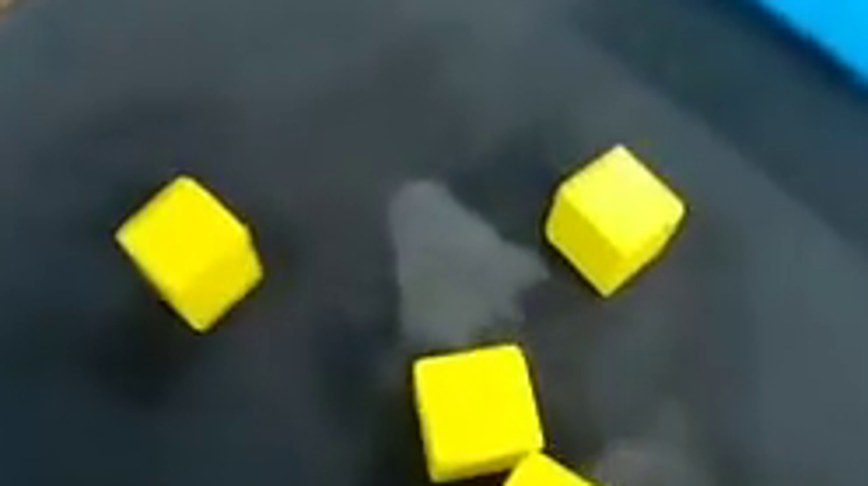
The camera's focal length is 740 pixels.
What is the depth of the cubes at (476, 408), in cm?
20.6
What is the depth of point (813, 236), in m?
0.274
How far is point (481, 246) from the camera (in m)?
0.255
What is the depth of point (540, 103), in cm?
28.8
